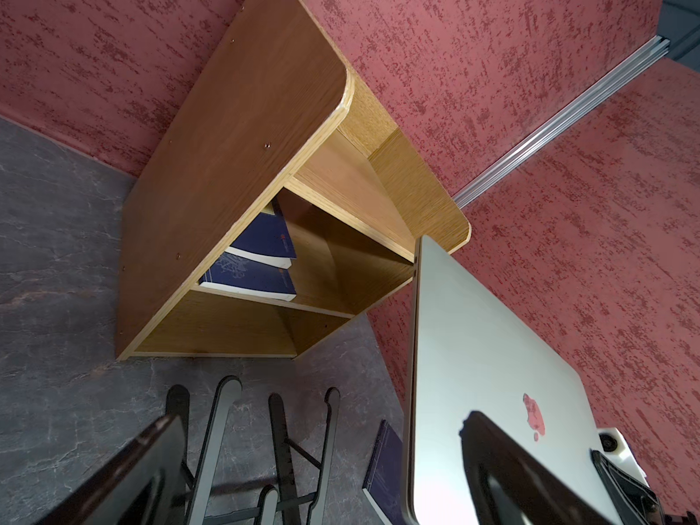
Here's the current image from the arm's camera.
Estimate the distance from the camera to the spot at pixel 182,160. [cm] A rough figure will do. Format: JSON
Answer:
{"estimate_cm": 34}
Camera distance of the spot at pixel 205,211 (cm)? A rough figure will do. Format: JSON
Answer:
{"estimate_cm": 28}
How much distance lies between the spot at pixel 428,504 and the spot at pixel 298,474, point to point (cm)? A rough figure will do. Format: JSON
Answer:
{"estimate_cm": 38}
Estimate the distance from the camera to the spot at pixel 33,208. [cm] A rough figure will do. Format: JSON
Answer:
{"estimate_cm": 35}
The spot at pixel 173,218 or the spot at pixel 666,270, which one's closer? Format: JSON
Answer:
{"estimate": "spot at pixel 173,218"}
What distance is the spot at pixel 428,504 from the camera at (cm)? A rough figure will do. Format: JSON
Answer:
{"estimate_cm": 17}
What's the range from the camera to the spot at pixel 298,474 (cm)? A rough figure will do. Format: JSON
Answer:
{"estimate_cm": 47}
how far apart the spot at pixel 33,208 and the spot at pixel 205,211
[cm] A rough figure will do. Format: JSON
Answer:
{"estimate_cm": 29}
